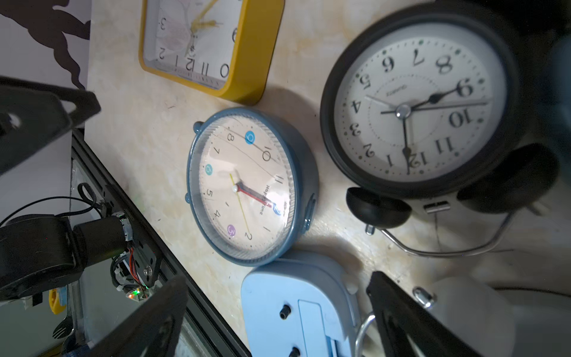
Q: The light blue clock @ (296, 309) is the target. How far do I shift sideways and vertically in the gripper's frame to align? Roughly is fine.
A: Right by 1 cm and down by 6 cm.
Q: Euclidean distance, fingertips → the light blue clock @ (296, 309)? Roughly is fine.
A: 7 cm.
